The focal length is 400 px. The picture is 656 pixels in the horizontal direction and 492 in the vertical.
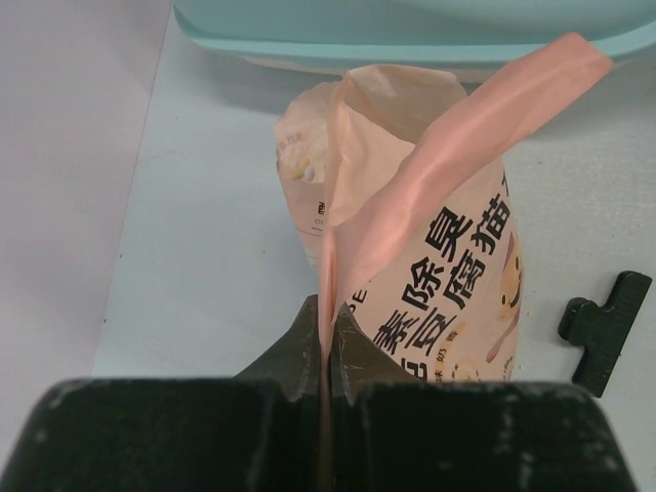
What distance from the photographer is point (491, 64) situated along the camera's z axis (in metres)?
0.271

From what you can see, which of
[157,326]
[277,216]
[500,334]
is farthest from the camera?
[157,326]

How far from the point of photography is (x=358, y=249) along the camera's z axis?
4.07 inches

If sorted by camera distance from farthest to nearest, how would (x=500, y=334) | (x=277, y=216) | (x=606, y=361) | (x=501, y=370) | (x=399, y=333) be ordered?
(x=277, y=216)
(x=606, y=361)
(x=501, y=370)
(x=500, y=334)
(x=399, y=333)

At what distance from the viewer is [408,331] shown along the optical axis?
7.58 inches

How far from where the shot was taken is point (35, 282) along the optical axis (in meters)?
0.456

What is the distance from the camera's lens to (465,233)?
0.637ft

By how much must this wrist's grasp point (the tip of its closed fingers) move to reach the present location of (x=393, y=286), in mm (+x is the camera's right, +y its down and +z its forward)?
(29, -1, 27)

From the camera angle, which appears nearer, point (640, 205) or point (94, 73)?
point (640, 205)

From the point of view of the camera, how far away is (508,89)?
90 mm

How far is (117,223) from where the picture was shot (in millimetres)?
535

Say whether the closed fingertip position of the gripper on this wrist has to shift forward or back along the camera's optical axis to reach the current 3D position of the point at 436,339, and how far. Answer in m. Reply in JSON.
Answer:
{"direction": "forward", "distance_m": 0.061}

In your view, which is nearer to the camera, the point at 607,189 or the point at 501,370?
the point at 501,370

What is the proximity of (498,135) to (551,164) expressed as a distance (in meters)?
0.291

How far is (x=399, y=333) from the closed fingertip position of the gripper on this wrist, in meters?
0.056

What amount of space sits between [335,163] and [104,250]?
1.624ft

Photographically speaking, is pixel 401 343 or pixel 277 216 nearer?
pixel 401 343

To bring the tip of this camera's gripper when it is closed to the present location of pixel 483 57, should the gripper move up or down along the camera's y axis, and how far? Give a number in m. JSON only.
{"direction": "up", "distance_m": 0.149}

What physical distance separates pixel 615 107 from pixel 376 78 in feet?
0.904

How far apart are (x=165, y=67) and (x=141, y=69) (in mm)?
31

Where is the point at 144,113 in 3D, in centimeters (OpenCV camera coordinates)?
(-25.3, -18.4, 53.7)

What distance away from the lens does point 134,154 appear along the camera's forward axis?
53.8 centimetres

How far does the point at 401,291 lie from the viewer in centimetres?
18.1

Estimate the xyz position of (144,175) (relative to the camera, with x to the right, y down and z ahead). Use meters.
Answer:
(-0.252, -0.099, 0.535)

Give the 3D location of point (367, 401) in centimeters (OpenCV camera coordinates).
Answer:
(0.3, 1.4, 3.6)

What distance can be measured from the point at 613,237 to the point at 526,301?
8.4cm
